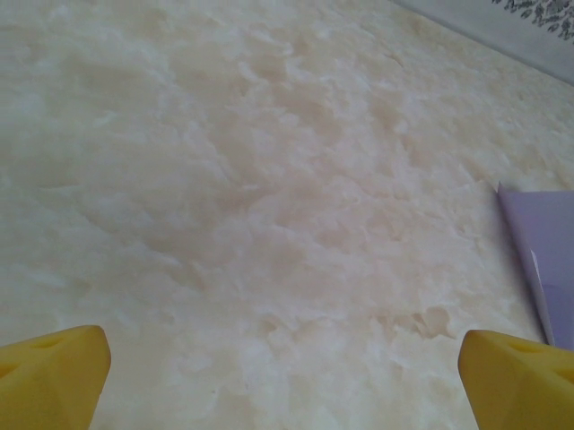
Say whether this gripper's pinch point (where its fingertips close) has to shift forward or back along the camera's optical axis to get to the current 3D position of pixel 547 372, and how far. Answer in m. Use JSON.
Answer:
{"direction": "back", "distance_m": 0.025}

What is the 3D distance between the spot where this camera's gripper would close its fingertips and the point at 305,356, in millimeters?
166

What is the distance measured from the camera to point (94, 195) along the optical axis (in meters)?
0.236

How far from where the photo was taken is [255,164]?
29.3 cm

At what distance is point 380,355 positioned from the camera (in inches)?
10.53

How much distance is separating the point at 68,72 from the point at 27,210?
0.377ft

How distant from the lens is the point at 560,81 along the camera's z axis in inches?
22.90

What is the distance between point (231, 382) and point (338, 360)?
0.260 ft

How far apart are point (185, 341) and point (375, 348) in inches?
5.59

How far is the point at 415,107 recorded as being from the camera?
1.329 feet

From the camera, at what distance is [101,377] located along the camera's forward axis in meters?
0.093

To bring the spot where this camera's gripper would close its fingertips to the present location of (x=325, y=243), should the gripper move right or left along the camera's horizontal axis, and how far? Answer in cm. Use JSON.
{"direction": "right", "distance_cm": 3.5}

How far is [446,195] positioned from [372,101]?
127 mm

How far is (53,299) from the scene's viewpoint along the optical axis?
20.4 cm

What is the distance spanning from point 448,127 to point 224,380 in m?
0.368

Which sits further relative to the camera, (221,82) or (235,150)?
(221,82)

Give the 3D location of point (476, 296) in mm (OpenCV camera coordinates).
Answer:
(183, 74, 327)

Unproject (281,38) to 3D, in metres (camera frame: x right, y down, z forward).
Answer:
(0.000, -0.187, 0.365)

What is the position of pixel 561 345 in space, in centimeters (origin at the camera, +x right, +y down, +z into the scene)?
(26.4, 12.0, 32.9)

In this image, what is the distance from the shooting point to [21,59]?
0.254 meters

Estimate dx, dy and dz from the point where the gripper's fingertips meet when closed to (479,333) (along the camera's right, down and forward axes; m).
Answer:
(0.049, -0.005, -0.007)

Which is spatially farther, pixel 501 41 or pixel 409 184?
pixel 501 41

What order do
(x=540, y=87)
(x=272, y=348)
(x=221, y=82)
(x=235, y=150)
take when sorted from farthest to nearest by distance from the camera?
1. (x=540, y=87)
2. (x=221, y=82)
3. (x=235, y=150)
4. (x=272, y=348)

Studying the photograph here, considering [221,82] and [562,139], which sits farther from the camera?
[562,139]

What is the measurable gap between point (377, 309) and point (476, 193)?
199mm

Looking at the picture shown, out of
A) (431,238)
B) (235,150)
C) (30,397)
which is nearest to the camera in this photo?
(30,397)

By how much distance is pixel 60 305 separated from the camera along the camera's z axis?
0.205 m
